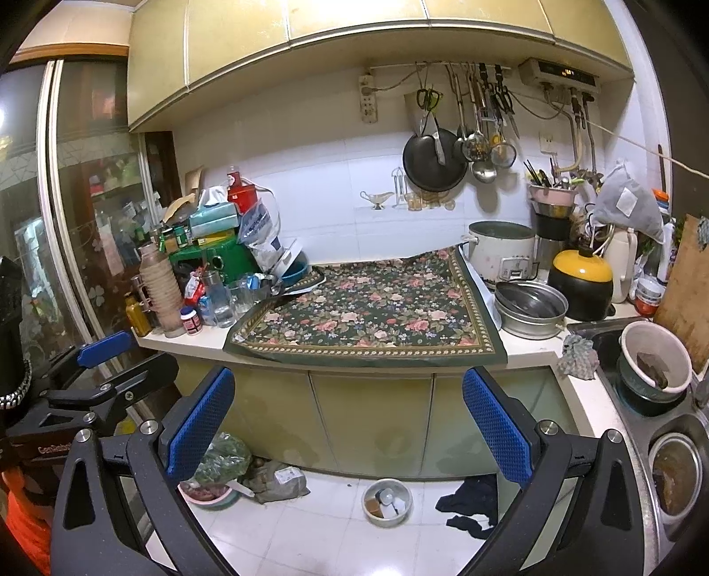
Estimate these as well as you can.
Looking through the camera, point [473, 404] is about ten centimetres away.
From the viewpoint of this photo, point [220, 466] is eighty-two centimetres away.
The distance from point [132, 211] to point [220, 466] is one hundred twelve centimetres.
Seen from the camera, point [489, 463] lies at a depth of seventy-seven centimetres.
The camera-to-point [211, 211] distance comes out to eighty-eight centimetres.
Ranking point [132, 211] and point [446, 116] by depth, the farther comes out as point [132, 211].
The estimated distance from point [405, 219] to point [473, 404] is ninety-five centimetres.
